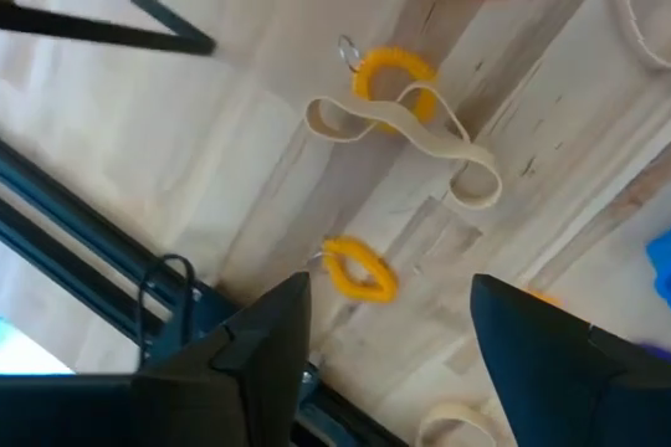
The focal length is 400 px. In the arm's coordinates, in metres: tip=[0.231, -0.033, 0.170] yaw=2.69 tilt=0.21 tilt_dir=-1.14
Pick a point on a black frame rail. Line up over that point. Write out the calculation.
Black frame rail: pixel (163, 292)
Spot straight below the gripper: (409, 202)
Gap right in the image ≈ -0.200 m
Gap up in the image ≈ -0.082 m
Image right, in the arm's axes = (cos(yaw), sin(yaw)) = (cos(2.69), sin(2.69)) = (-0.900, 0.436)
Image up, in the arm's axes = (-sin(yaw), cos(yaw)) = (-0.436, -0.900)
Move = gap right × image right + gap up × image up = -0.200 × (-0.900, 0.436) + (-0.082) × (-0.436, -0.900) = (0.216, -0.013) m
New position = tip + move = (0.231, -0.033) + (0.216, -0.013) = (0.447, -0.046) m
Distance to move = √(0.216² + (-0.013)²) = 0.216 m
Lined up to begin with (within 0.02 m)? 0.216 ≥ 0.02, so no
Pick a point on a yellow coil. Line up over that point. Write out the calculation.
Yellow coil: pixel (388, 76)
Spot straight below the gripper: (409, 202)
Gap right in the image ≈ -0.015 m
Gap up in the image ≈ 0.081 m
Image right, in the arm's axes = (cos(yaw), sin(yaw)) = (cos(2.69), sin(2.69)) = (-0.900, 0.436)
Image up, in the arm's axes = (-sin(yaw), cos(yaw)) = (-0.436, -0.900)
Move = gap right × image right + gap up × image up = -0.015 × (-0.900, 0.436) + 0.081 × (-0.436, -0.900) = (-0.022, -0.079) m
New position = tip + move = (0.231, -0.033) + (-0.022, -0.079) = (0.209, -0.112) m
Distance to move = √((-0.022)² + (-0.079)²) = 0.082 m
Lined up to begin with (within 0.02 m)? 0.082 ≥ 0.02, so no
